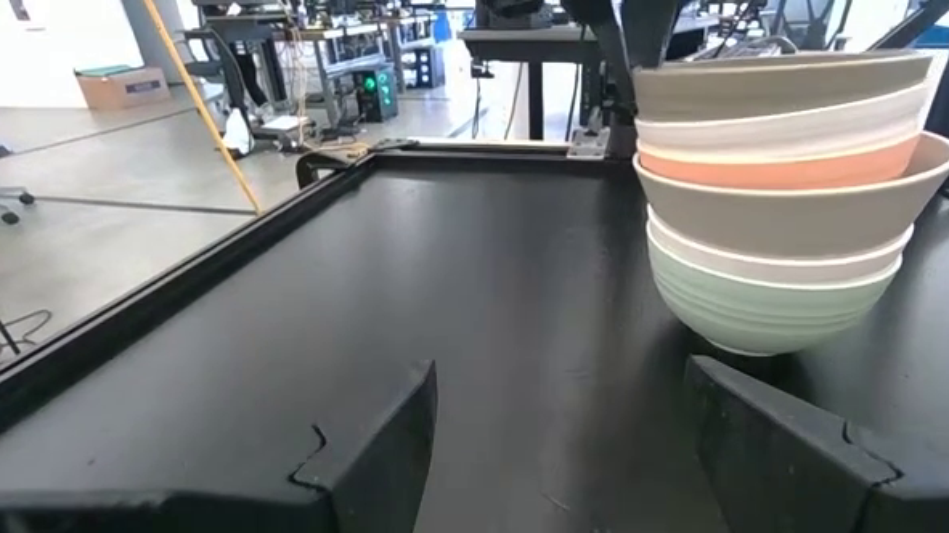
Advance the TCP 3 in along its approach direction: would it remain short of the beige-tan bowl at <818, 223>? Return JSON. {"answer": true}
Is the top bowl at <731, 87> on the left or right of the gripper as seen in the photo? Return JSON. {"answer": "right"}
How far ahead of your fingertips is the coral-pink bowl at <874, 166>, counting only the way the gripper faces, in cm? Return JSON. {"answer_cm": 15.0}
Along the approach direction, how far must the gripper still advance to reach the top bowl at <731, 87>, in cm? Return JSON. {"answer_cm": 16.5}
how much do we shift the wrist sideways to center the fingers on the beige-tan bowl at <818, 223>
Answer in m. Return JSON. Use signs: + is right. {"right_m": 0.133}
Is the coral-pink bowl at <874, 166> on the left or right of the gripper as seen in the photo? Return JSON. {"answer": "right"}
